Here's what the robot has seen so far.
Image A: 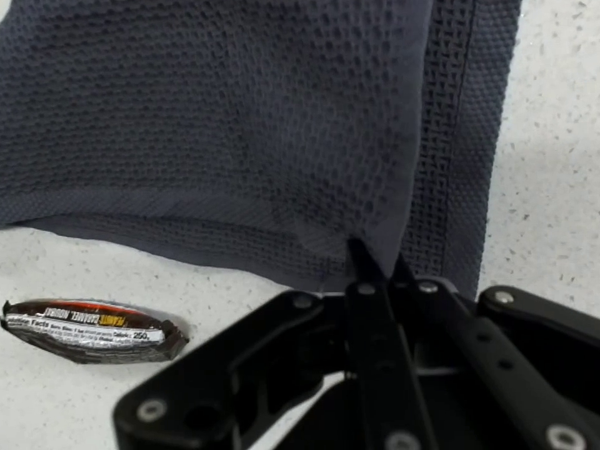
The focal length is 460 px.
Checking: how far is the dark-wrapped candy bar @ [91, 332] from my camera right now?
27.7 centimeters.
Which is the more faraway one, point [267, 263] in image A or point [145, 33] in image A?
Point [267, 263] in image A.
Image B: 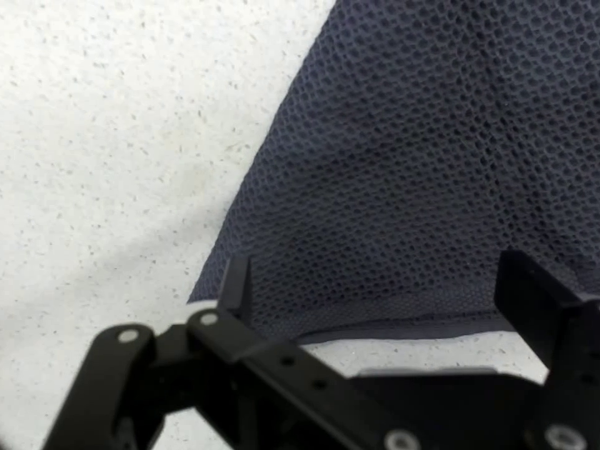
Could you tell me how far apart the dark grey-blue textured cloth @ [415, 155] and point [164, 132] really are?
13.2 centimeters.
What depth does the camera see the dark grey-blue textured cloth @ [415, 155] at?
21.8 centimeters.
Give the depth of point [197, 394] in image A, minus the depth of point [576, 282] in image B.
-14.9 centimeters.
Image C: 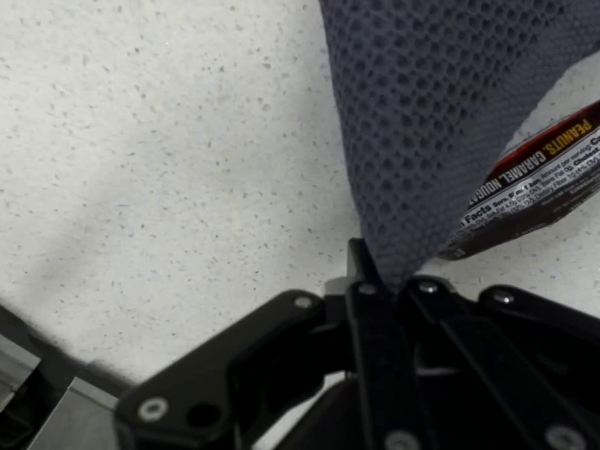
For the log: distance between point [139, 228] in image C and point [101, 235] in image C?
2.4 centimeters.
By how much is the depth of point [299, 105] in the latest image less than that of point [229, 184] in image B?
3.4 centimeters.
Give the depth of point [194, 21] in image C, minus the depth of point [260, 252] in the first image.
-3.8 centimeters.
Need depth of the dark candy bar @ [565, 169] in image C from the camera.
20.3 centimeters.
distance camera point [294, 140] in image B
21.2 centimeters.
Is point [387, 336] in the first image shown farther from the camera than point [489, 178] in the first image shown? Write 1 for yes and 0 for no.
0
